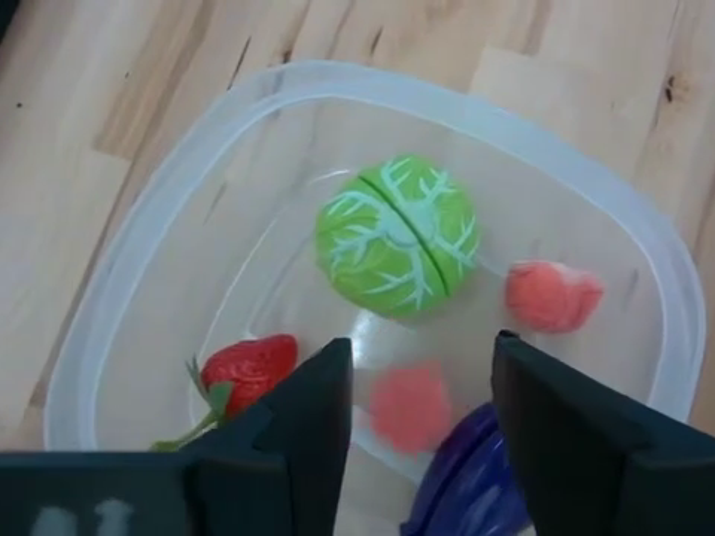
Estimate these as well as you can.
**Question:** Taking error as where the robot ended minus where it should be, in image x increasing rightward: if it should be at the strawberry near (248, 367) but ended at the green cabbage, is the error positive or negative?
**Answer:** positive

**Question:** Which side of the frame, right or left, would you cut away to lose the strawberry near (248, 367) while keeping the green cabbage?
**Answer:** left

